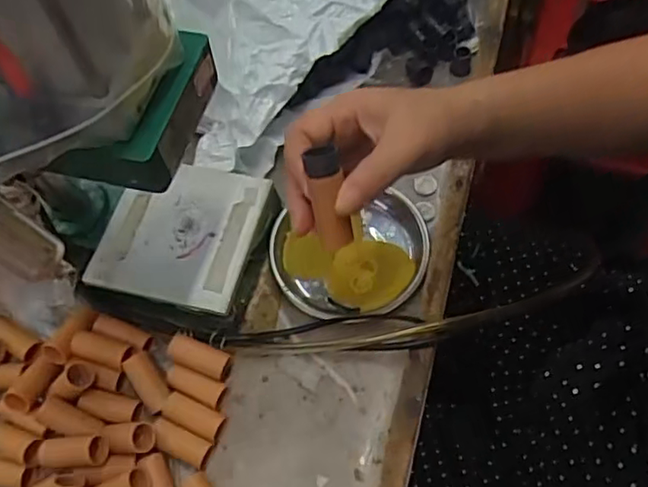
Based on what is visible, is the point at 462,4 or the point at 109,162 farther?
the point at 462,4

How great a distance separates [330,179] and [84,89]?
0.134m

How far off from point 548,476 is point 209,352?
26.0 centimetres

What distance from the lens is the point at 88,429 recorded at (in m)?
0.444

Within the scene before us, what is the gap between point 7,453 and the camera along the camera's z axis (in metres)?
0.446

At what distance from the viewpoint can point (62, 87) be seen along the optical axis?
302 mm

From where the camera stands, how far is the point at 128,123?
31.4 centimetres

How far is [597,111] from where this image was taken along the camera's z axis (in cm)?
41.4

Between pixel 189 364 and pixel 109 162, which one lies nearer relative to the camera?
pixel 109 162

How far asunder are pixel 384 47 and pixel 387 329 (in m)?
0.302

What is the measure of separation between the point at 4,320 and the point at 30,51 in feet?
0.910

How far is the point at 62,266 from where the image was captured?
383 mm

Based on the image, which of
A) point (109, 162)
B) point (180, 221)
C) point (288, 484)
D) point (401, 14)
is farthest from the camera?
point (401, 14)

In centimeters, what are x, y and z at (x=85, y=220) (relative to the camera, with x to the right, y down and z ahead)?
(-20.3, -2.0, 51.2)

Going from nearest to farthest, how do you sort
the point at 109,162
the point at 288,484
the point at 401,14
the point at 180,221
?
the point at 109,162, the point at 288,484, the point at 180,221, the point at 401,14

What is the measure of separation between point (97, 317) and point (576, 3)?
74.2cm

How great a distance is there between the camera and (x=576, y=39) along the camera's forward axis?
0.715 meters

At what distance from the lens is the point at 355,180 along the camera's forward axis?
331 millimetres

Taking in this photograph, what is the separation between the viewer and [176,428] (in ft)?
1.466

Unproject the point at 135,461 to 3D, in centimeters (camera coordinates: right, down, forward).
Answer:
(-13.3, 15.4, 42.5)

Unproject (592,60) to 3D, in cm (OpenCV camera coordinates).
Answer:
(18.6, -12.6, 41.6)

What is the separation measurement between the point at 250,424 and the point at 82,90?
0.272 m
